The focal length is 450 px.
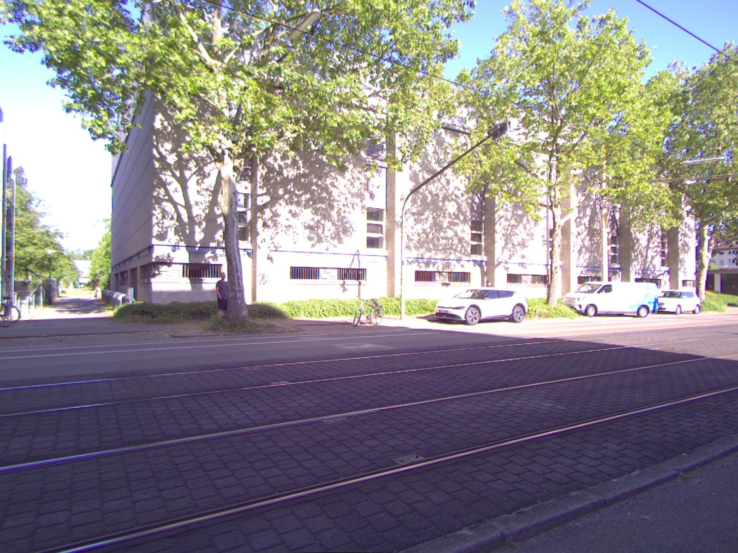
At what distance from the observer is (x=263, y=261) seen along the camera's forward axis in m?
19.9

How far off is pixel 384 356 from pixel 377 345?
2.30m

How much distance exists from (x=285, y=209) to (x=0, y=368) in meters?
14.8

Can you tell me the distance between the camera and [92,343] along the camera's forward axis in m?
11.1

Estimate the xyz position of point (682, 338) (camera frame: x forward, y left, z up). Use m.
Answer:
(11.76, -7.80, -1.49)

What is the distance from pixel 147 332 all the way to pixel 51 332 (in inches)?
101

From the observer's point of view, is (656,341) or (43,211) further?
(43,211)

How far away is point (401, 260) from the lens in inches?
801

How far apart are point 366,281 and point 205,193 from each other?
9.04 meters

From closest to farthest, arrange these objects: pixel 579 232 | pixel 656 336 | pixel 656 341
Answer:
1. pixel 656 341
2. pixel 656 336
3. pixel 579 232

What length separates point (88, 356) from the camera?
8766mm

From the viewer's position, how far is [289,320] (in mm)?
17161

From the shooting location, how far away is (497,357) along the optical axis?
8.46 meters

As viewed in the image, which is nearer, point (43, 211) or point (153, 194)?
point (153, 194)

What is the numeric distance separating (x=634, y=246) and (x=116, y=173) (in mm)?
42090

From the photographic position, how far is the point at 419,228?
25.7 meters

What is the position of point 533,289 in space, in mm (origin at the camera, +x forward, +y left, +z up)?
(31260, -11059, -846)

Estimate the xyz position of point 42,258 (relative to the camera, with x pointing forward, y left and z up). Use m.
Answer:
(38.99, 29.06, 1.55)

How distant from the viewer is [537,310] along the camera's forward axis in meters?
23.1

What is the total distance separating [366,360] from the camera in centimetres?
786

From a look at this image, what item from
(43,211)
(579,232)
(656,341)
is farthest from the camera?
(43,211)

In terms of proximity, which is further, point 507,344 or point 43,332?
point 43,332

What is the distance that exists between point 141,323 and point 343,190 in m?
11.7
